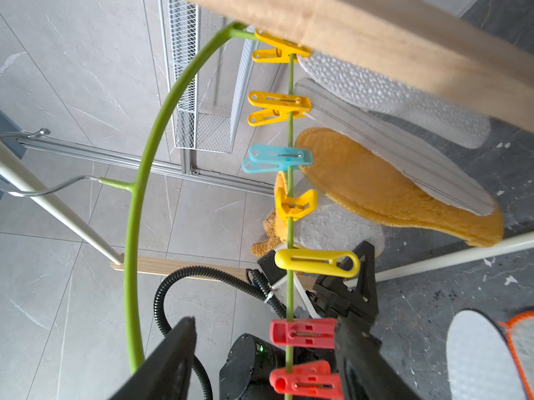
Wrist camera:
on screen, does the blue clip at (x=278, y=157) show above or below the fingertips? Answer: Above
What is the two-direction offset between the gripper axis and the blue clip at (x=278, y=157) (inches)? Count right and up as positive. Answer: 0.3, 1.5
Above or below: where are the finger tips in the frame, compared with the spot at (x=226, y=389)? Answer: Above
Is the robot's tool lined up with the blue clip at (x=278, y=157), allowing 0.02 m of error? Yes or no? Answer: No
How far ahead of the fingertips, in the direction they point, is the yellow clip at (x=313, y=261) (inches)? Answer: 2.3
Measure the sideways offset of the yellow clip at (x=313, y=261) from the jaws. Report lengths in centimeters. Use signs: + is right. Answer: 3.1
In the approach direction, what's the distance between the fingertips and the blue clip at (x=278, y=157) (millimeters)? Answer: 106
